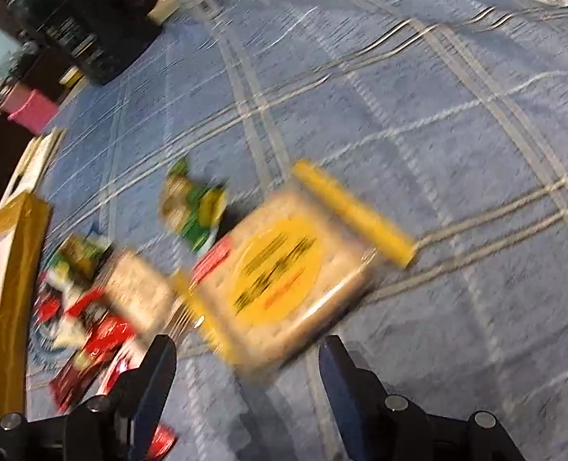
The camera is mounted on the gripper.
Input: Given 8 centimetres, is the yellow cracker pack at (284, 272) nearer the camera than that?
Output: no
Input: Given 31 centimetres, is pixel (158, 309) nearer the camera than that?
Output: yes
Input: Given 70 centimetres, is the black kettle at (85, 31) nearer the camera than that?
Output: yes
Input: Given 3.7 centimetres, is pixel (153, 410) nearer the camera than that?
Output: no
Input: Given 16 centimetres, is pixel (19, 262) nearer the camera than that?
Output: no
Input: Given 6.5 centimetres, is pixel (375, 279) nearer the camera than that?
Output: no
